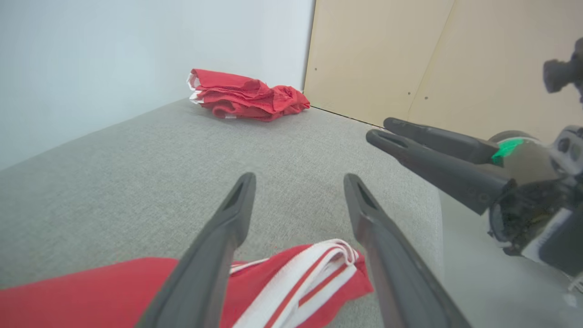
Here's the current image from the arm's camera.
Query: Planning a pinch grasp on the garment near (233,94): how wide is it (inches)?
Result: 2.4 in
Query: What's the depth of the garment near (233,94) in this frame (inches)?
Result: 13.1 in
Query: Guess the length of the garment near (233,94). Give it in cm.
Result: 20.2 cm
